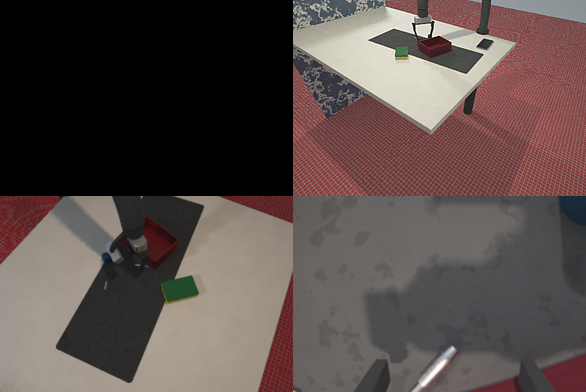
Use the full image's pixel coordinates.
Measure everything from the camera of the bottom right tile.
Lateral offset direction of the plug relative to the TCP: left or right? Tell me briefly.
Answer: The side of the gripper that the plug is on is the left.
